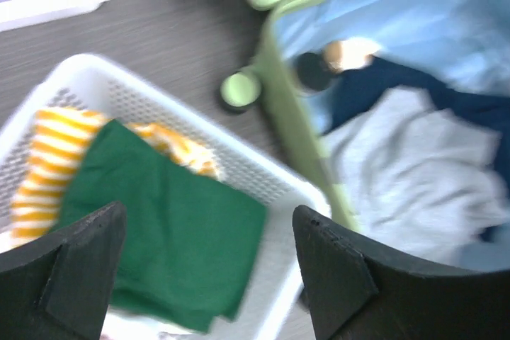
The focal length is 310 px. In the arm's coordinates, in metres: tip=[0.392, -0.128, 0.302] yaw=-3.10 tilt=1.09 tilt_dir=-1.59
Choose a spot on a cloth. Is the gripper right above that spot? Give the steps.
Cloth: pixel (412, 156)
Going straight down, the gripper lands at: (188, 226)
Gap right in the picture ≈ 0.297 m
Gap up in the picture ≈ 0.093 m
Picture right, in the arm's axes = (cos(yaw), sin(yaw)) = (cos(-3.10), sin(-3.10)) = (-0.999, -0.042)
Picture up, in the arm's axes = (-sin(yaw), cos(yaw)) = (0.042, -0.999)
Move = gap right × picture right + gap up × picture up = 0.297 × (-0.999, -0.042) + 0.093 × (0.042, -0.999) = (-0.293, -0.105) m
Target = tip + move = (0.392, -0.128) + (-0.293, -0.105) = (0.099, -0.233) m
Length of the move = √((-0.293)² + (-0.105)²) = 0.311 m
Lined up (within 0.02 m)? 0.311 ≥ 0.02, so no
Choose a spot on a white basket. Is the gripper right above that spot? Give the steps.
White basket: pixel (88, 83)
Going straight down, the gripper lands at: (188, 226)
Gap right in the picture ≈ -0.120 m
Gap up in the picture ≈ 0.164 m
Picture right, in the arm's axes = (cos(yaw), sin(yaw)) = (cos(-3.10), sin(-3.10)) = (-0.999, -0.042)
Picture up, in the arm's axes = (-sin(yaw), cos(yaw)) = (0.042, -0.999)
Move = gap right × picture right + gap up × picture up = -0.120 × (-0.999, -0.042) + 0.164 × (0.042, -0.999) = (0.127, -0.159) m
Target = tip + move = (0.392, -0.128) + (0.127, -0.159) = (0.519, -0.287) m
Length of the move = √(0.127² + (-0.159)²) = 0.203 m
Lined up (within 0.02 m)? 0.203 ≥ 0.02, so no
